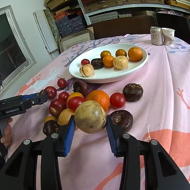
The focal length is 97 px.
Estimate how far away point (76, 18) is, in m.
1.160
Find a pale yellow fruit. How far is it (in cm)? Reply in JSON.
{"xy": [89, 117], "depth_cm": 9.7}
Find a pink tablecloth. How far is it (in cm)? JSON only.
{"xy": [168, 96], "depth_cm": 14.3}
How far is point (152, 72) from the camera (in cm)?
21.4
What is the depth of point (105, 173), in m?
0.093
